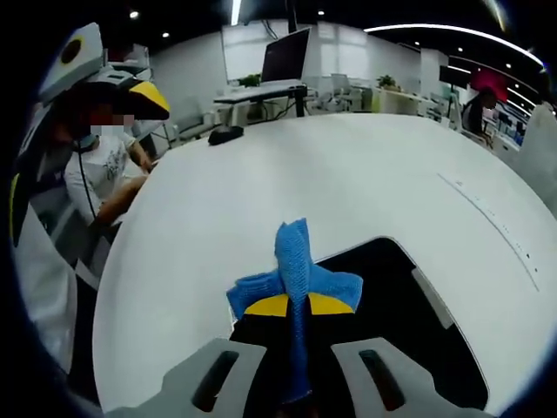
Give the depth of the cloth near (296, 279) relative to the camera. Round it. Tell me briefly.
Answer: Somewhere near 11cm.
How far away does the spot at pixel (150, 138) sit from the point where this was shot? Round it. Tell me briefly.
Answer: Roughly 248cm.
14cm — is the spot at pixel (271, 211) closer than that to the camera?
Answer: no
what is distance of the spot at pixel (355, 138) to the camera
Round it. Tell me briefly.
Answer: Looks like 38cm.
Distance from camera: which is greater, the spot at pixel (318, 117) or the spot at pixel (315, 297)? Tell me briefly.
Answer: Farther: the spot at pixel (318, 117)
